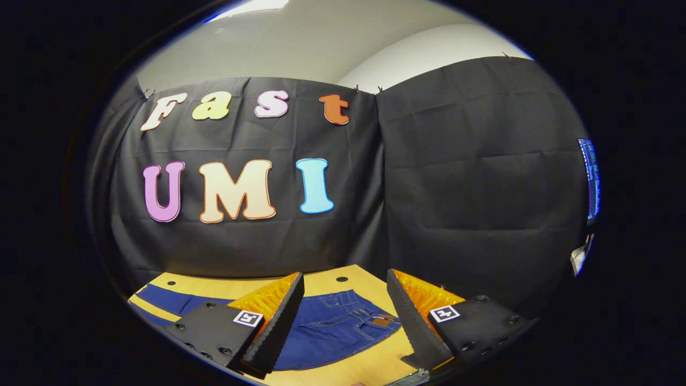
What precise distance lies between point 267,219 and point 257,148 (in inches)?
13.94

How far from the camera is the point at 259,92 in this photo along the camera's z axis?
24.08 inches

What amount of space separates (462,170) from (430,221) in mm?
340

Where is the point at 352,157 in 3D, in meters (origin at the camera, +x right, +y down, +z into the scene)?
(0.048, -0.245, 0.904)

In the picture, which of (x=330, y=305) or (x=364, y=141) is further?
(x=364, y=141)

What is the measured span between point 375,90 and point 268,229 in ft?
4.50

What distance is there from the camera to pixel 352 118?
934mm

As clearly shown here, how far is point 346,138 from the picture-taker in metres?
0.90

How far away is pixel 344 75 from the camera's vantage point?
62.80 inches

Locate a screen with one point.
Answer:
(589, 177)

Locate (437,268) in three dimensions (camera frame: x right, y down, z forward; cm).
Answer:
(49.2, 42.9, 73.8)

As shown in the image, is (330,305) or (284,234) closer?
(330,305)

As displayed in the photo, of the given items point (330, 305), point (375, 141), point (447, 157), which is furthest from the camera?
point (375, 141)

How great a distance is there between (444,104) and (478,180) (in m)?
0.48

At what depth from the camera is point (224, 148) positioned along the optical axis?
22.62 inches

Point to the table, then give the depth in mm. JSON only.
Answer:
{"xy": [225, 287], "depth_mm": 504}

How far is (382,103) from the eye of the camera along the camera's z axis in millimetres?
1005

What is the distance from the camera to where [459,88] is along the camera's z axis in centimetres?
55.6

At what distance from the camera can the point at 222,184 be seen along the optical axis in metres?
0.58
